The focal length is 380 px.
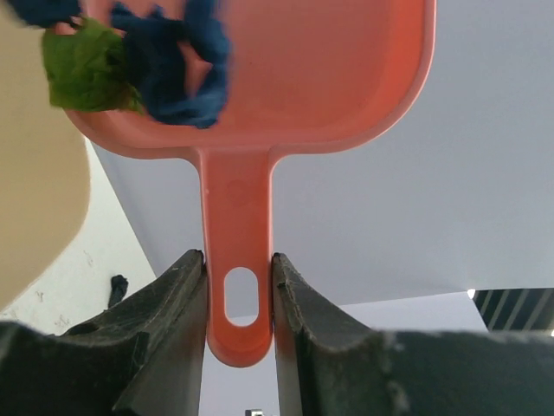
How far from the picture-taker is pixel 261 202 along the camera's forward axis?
0.449 ft

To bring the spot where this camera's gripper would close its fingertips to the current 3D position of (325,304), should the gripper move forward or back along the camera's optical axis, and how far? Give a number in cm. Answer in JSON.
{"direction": "back", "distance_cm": 5.9}

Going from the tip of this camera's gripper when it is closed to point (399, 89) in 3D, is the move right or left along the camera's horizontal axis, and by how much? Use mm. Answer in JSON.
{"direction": "right", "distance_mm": 60}

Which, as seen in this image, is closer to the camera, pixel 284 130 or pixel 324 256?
pixel 284 130

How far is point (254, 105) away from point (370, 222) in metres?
0.871

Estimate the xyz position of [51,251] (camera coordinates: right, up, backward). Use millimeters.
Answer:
(-116, -23, -184)

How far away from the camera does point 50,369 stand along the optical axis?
3.8 cm

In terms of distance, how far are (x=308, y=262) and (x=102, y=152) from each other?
0.603 metres

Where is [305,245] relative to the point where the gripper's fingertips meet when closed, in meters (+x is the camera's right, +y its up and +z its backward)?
(0.090, -0.083, -0.867)

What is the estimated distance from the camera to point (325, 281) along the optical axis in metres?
1.118

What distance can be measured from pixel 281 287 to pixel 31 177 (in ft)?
0.606

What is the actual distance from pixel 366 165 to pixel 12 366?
2.829 feet

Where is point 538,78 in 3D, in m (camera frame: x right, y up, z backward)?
(0.499, 0.247, -0.748)

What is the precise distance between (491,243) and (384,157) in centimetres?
43.9

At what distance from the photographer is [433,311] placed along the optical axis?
1146mm

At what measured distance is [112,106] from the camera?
0.119m

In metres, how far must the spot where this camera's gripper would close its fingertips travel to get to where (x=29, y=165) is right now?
0.152

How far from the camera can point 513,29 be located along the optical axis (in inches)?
27.07

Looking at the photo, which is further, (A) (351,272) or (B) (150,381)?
(A) (351,272)

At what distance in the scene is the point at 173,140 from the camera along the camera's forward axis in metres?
0.135

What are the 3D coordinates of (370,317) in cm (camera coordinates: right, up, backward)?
(28.1, -33.3, -115.4)

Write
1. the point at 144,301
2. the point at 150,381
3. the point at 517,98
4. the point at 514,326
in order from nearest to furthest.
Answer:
the point at 150,381 < the point at 144,301 < the point at 517,98 < the point at 514,326

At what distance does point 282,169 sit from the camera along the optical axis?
854mm

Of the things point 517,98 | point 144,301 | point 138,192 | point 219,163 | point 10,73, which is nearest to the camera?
point 144,301

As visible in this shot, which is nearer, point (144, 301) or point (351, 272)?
point (144, 301)

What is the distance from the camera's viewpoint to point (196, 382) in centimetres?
11.1

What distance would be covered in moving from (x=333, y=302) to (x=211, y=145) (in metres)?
1.111
